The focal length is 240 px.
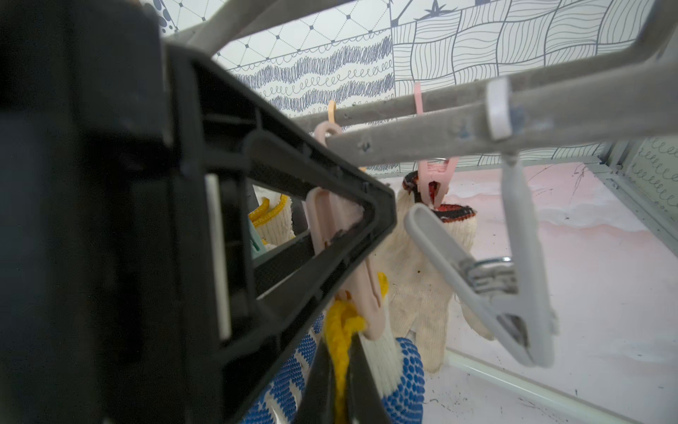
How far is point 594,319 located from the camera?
26.5 centimetres

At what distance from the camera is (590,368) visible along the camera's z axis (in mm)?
237

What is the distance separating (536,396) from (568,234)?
227mm

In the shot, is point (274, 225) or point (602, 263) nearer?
point (274, 225)

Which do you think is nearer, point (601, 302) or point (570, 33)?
point (601, 302)

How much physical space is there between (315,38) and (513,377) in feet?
1.765

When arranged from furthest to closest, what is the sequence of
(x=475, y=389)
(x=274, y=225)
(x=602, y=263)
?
(x=602, y=263) > (x=475, y=389) > (x=274, y=225)

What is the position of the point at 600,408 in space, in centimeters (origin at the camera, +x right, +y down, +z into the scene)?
(24.1, 17.1, 21.5)

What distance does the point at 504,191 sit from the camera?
63 mm

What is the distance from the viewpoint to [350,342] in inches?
3.17

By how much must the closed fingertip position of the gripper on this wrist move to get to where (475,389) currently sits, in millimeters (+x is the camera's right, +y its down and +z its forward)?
(144, 125, 150)

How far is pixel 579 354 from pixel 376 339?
296 mm

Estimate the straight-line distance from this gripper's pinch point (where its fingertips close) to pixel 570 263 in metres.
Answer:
0.380

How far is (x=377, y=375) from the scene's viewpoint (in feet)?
0.307

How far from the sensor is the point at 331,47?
0.439 metres

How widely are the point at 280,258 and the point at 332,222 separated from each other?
24 millimetres

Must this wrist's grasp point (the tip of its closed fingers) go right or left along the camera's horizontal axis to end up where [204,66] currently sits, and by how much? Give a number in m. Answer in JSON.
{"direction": "left", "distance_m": 0.022}

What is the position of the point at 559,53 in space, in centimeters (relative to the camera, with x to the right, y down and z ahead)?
(36.4, -23.4, 38.5)

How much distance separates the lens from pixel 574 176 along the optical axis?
42.0 centimetres

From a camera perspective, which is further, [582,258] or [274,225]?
[582,258]

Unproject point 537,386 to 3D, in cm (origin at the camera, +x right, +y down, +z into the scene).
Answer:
(20.0, 16.6, 23.5)

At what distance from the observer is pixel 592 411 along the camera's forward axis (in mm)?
215

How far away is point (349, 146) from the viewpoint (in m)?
0.077

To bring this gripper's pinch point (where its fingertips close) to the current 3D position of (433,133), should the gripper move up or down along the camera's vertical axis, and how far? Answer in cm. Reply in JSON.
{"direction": "up", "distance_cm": 6.9}

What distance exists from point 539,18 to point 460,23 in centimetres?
11.3

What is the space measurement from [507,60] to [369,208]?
48.1 cm

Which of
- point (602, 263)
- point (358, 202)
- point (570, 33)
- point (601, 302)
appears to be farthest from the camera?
point (570, 33)
